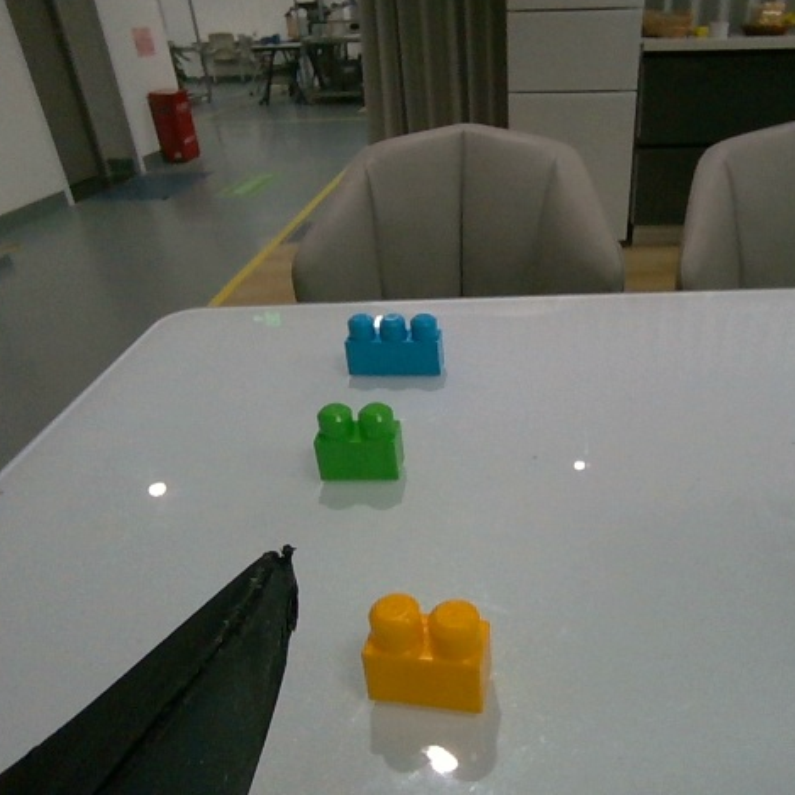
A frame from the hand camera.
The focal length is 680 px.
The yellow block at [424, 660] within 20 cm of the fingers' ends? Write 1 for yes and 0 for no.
0

